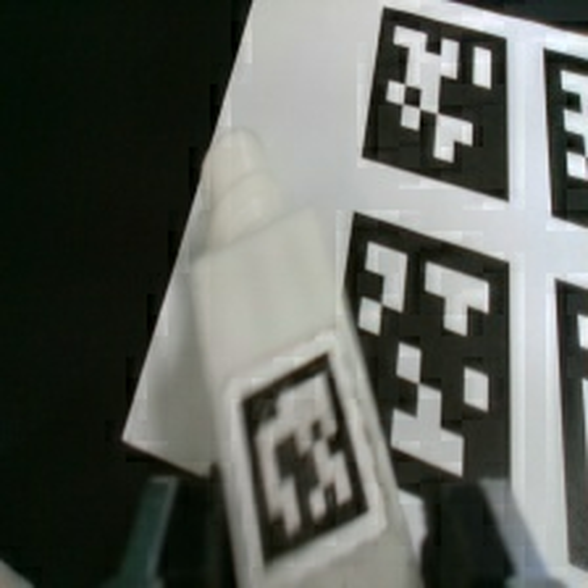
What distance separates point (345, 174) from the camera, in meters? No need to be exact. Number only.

0.14

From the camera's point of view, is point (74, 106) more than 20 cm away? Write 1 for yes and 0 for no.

0

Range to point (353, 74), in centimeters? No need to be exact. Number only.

16

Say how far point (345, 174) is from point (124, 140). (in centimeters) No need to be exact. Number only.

8

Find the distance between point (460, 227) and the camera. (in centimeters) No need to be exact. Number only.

13

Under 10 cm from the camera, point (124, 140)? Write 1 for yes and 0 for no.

0

